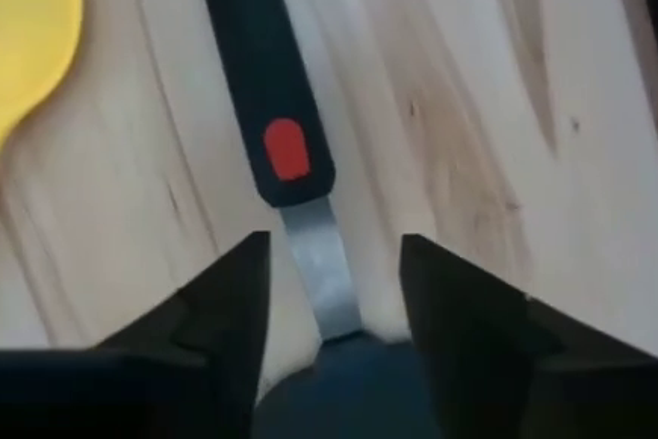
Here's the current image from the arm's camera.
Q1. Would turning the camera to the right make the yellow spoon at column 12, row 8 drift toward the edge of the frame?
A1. yes

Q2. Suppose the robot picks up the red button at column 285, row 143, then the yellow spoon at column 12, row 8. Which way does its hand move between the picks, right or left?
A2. left

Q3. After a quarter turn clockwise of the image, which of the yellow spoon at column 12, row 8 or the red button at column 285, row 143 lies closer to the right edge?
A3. the yellow spoon

